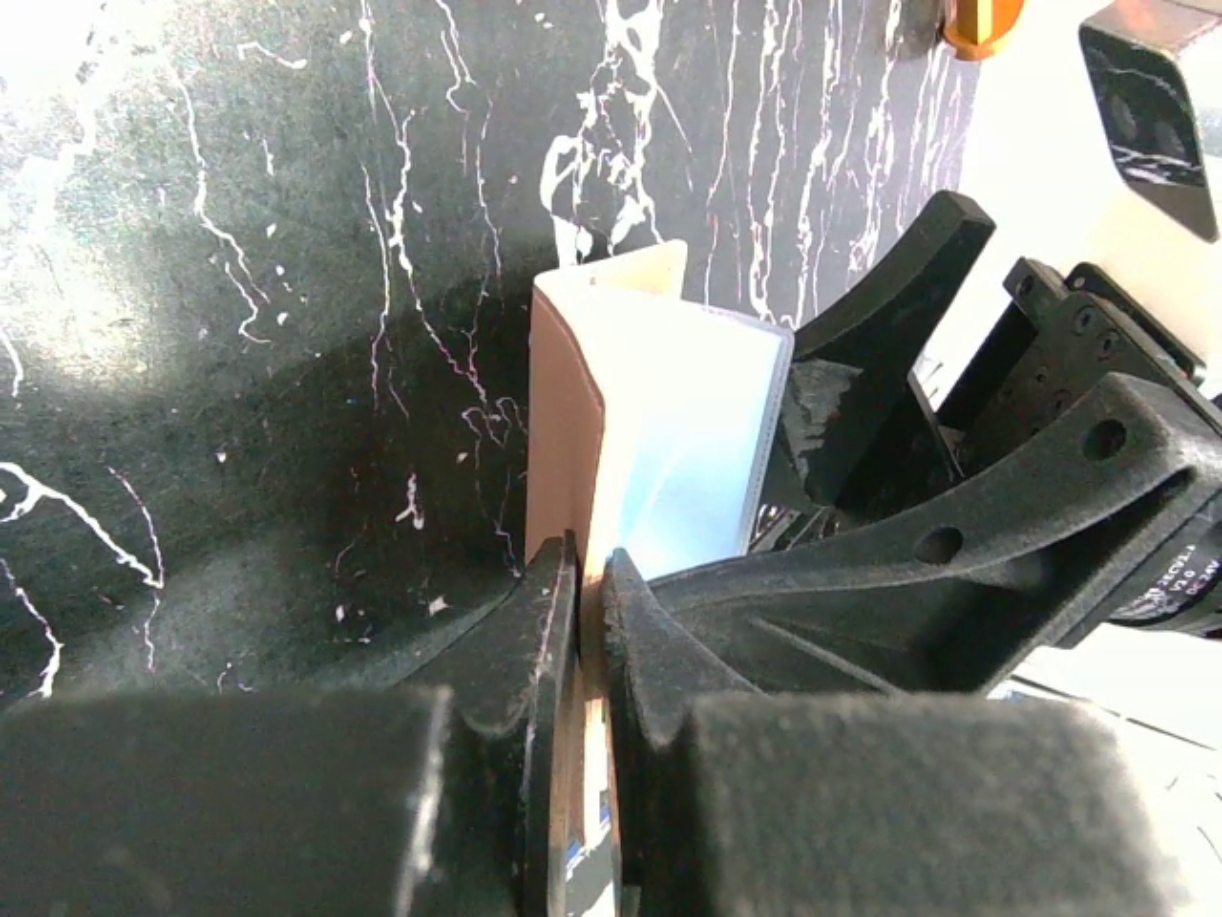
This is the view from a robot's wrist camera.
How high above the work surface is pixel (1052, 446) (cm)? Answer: 13.1cm.
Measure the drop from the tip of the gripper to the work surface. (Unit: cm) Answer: 6.0cm.
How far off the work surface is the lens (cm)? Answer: 13.4cm.
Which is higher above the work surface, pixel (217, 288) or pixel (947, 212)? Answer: Pixel (947, 212).
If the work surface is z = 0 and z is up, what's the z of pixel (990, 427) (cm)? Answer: 11.6cm.
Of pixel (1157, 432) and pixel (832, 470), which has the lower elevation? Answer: Pixel (832, 470).
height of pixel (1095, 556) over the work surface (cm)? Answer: 14.3cm.
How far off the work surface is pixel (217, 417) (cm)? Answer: 0.0cm.
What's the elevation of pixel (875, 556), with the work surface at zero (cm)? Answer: 10.7cm.
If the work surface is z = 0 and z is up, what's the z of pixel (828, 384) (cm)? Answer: 7.2cm.
